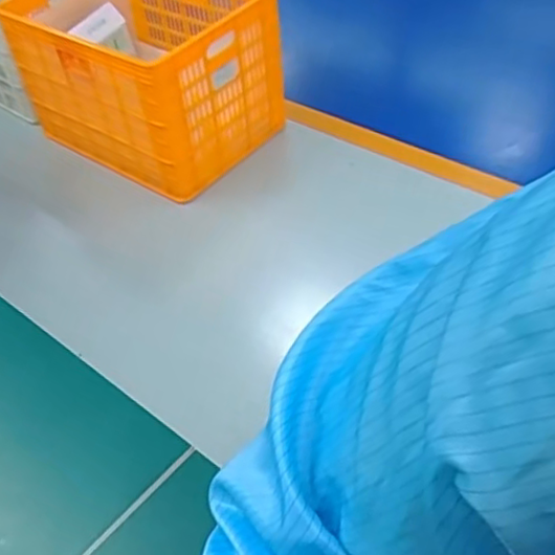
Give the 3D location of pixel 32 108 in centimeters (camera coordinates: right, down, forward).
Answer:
(-67.1, -46.4, 186.7)

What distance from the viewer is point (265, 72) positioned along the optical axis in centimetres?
167.4

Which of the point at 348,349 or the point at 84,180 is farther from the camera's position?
the point at 84,180

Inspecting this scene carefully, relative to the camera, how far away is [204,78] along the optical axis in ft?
5.03

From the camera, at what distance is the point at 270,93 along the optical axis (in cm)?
172.9

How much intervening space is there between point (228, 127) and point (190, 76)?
0.20m

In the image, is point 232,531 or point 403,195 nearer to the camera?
point 232,531

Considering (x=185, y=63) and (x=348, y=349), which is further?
(x=185, y=63)

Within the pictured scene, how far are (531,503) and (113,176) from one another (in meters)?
1.68

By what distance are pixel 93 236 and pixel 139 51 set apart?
551 mm

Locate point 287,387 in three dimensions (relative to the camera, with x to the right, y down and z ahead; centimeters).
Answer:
(0.5, 5.2, 32.1)

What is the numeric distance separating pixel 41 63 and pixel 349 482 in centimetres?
165.0

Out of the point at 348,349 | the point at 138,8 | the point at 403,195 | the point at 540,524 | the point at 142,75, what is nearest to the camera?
the point at 540,524

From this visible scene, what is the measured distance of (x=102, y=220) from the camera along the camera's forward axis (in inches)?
69.23

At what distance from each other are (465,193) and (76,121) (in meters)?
0.98

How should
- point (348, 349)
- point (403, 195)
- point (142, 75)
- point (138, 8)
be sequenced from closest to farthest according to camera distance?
1. point (348, 349)
2. point (142, 75)
3. point (403, 195)
4. point (138, 8)

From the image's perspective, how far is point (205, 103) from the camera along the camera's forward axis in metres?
1.58

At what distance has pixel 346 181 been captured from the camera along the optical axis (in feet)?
5.54

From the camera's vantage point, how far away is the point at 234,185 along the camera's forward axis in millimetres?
1732

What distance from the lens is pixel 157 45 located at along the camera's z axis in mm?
1948

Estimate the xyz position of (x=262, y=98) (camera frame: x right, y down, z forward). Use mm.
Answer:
(-39, -439, 1712)

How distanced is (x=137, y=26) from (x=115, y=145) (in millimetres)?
444

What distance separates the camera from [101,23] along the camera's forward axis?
181.9 centimetres
